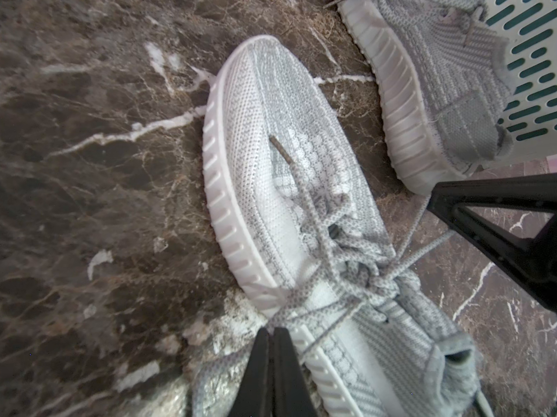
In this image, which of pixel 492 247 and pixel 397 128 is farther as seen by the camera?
pixel 397 128

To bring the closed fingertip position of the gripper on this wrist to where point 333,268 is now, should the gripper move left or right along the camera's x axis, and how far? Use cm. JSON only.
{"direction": "right", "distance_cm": 2.8}

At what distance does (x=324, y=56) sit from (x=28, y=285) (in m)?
0.217

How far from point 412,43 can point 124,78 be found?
0.628 feet

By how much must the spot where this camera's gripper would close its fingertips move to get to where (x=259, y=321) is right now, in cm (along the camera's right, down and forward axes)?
(-0.8, 1.0, 3.8)

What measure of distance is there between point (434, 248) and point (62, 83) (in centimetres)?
28.9

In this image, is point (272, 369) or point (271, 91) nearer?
point (272, 369)

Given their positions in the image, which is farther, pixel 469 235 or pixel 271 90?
pixel 469 235

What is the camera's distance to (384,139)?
0.209m

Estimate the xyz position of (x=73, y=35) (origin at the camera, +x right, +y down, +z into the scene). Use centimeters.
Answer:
(-9.6, -7.6, 10.5)

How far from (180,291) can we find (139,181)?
0.178 ft

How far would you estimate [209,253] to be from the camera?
0.405ft

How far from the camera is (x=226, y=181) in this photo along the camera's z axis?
10.9 cm

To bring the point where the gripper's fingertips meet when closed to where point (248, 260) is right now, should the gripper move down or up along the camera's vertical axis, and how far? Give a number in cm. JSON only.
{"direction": "up", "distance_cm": 2.7}

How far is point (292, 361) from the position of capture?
0.074 metres

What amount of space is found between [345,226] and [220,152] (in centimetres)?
7.3

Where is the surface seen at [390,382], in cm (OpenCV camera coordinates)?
(5.5, 8.0, 11.6)

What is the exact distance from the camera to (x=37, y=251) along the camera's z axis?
3.58 inches

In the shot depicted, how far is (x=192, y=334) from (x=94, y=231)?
0.209ft

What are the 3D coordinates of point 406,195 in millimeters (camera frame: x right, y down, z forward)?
(116, -11, 216)

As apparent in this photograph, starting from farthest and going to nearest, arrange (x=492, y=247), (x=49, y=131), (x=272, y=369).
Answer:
1. (x=492, y=247)
2. (x=49, y=131)
3. (x=272, y=369)

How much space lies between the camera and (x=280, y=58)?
13.0 centimetres

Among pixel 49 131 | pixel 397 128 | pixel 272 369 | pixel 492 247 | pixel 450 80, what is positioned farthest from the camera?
pixel 397 128

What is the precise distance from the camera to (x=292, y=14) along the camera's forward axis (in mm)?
174

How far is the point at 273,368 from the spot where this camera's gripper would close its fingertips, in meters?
0.021

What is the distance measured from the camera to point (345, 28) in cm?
20.3

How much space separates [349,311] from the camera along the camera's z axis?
0.109m
